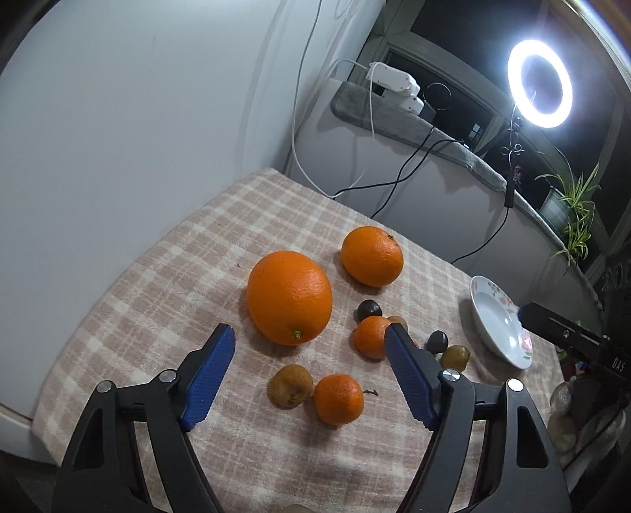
[INFO] camera-nearest of the flowered white plate and the plaid cloth: plaid cloth
[INFO] the large orange at [288, 296]_width (mm): 62
[INFO] sensor-to-large orange at [288, 296] distance (mm): 154
[INFO] depth reading for the kiwi at [290, 385] (mm): 142
